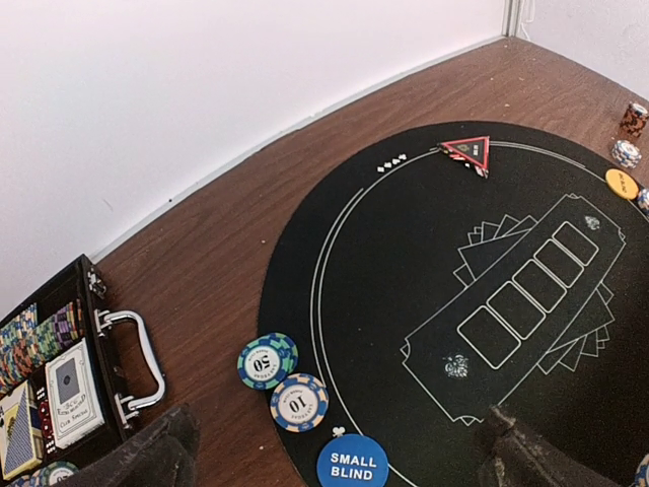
<question>Relative to the hand, does the blue chip near (x=352, y=461) fall on the left or right?</question>
<answer>right</answer>
<question>Along the tool's pointing axis, how far past the tip is the blue chip near (x=352, y=461), in centimetres? Number only.</question>
<answer>6.4</answer>
<question>To get the blue chip near (x=352, y=461) straight ahead of the gripper, up or down in its camera view?</question>
<answer>down</answer>
